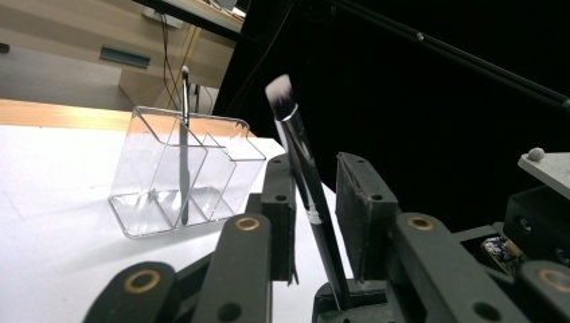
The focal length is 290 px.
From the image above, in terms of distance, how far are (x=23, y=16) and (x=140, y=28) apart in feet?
1.30

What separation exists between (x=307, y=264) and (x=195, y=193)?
0.15m

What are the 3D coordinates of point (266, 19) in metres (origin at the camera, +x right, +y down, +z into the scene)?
(-0.085, -0.632, 1.297)

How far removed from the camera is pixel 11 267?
194 millimetres

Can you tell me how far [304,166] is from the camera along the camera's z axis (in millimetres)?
84

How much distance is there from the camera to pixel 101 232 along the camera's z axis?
0.25 metres

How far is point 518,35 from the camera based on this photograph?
0.88 metres

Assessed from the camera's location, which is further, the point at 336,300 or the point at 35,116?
the point at 35,116

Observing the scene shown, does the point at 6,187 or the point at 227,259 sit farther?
the point at 6,187

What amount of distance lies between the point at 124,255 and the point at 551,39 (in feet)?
3.82

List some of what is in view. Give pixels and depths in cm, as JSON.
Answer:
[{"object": "makeup brush", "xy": [305, 182], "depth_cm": 8.8}]

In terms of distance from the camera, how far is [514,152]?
0.91 metres

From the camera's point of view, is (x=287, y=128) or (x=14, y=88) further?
(x=14, y=88)

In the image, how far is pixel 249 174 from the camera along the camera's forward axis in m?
0.31

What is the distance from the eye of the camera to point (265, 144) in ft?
1.94

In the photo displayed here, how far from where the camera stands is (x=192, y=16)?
1094 mm

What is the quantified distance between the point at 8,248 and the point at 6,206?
0.04 m

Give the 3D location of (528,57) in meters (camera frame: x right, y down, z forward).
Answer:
(0.731, -0.313, 0.871)
